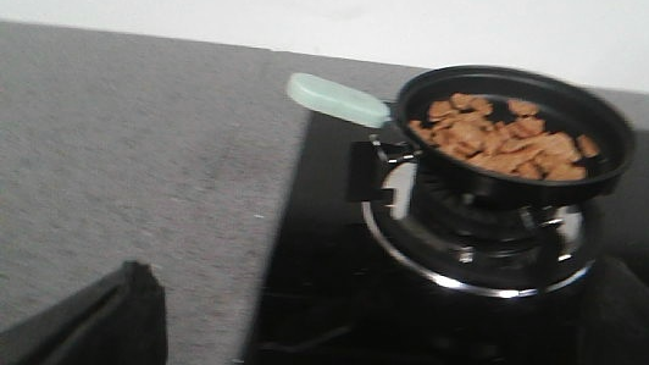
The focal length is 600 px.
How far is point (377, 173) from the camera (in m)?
0.43
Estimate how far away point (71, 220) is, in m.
0.41
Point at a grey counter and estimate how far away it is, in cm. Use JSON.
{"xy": [123, 197], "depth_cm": 43.2}
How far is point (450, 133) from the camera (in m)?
0.41
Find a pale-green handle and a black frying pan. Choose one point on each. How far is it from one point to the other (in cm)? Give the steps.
Pale-green handle: pixel (338, 99), depth ≈ 34.8 cm
Black frying pan: pixel (519, 136), depth ≈ 42.1 cm
Difference in the image plane ≈ 12.2 cm
Depth difference = 42.1 - 34.8 = 7.3 cm
Total distance = √(difference in the image plane² + depth difference²) = √(12.2² + 7.3²) = 14.2 cm
